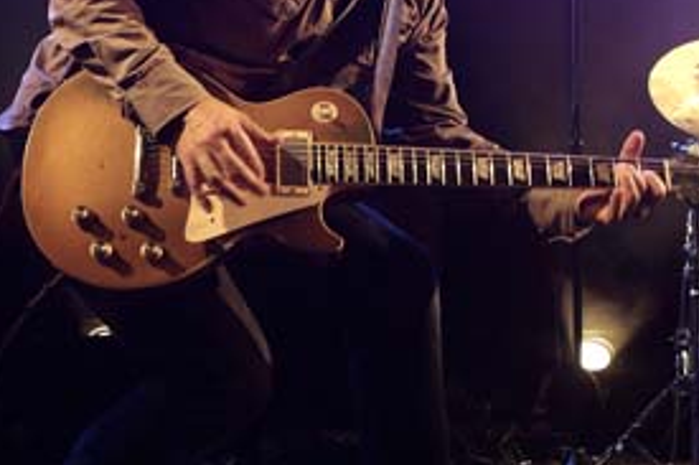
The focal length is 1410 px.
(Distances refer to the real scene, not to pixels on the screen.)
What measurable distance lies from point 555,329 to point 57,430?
2324mm

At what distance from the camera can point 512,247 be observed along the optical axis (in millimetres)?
6740

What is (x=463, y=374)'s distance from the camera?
6.70 m

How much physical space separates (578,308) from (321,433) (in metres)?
1.42

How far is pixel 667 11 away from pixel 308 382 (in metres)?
2.58

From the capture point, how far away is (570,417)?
6613 millimetres

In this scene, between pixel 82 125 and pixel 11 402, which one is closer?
pixel 82 125

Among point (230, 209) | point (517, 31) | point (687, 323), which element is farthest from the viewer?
point (517, 31)

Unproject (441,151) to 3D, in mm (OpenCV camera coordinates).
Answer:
(205, -182, 3161)

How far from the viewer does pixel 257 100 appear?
10.7ft

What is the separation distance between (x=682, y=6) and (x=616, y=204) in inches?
154

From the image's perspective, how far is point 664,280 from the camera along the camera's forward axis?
6847 millimetres

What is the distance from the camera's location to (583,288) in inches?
268

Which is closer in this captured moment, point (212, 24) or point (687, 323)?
point (212, 24)

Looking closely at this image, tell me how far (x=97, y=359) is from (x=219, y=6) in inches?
118

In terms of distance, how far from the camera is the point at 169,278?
295 cm

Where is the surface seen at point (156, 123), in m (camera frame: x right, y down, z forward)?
(-0.39, -0.22, 2.88)

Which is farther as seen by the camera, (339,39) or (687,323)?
(687,323)

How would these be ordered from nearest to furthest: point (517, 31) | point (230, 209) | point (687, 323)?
point (230, 209) → point (687, 323) → point (517, 31)

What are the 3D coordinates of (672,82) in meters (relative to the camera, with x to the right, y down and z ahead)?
(1.15, -0.54, 4.97)

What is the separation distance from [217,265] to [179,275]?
0.11 meters

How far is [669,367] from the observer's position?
6830 millimetres

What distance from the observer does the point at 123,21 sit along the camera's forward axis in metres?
2.98
